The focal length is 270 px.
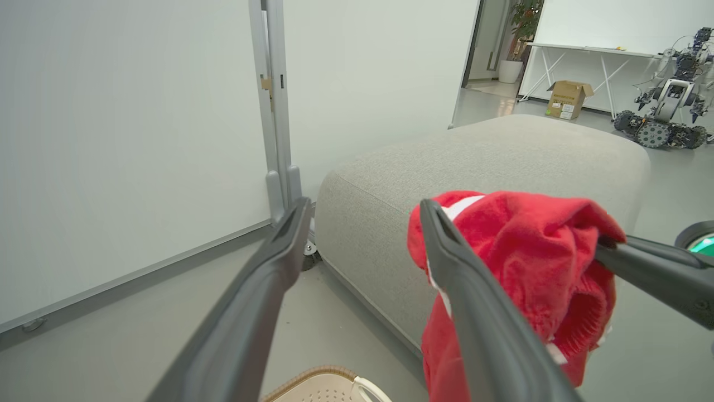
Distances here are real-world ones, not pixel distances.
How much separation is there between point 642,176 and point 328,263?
86.9cm

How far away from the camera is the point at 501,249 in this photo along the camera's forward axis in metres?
0.114

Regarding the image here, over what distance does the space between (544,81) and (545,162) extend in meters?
3.555

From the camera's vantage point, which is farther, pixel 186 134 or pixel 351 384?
pixel 186 134

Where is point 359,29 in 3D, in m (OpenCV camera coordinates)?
(0.007, -0.488, 0.814)

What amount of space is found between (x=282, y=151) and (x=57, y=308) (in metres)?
0.624

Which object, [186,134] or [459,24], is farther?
[459,24]

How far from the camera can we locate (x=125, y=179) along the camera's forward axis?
55.9cm

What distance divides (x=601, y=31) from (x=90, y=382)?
4.368 meters

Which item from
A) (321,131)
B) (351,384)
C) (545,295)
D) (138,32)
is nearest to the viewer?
(545,295)

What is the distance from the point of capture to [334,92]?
842 mm

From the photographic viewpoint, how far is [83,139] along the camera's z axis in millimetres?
488

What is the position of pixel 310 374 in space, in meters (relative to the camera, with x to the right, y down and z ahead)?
(-0.069, 0.271, 0.401)

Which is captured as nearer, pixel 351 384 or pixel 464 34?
pixel 351 384

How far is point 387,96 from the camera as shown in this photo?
3.309 feet

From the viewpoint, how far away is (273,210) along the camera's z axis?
0.843m

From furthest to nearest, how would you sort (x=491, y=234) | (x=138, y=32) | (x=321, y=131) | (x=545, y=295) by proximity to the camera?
(x=321, y=131) → (x=138, y=32) → (x=491, y=234) → (x=545, y=295)

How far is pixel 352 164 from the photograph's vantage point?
0.614 meters

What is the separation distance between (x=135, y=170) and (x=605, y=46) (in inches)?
161.46

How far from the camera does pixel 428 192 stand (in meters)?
0.497

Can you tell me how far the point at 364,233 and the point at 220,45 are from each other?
0.511 metres

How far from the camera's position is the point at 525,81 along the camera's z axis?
3479 mm

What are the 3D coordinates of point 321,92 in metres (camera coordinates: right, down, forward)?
(-0.105, -0.295, 0.810)
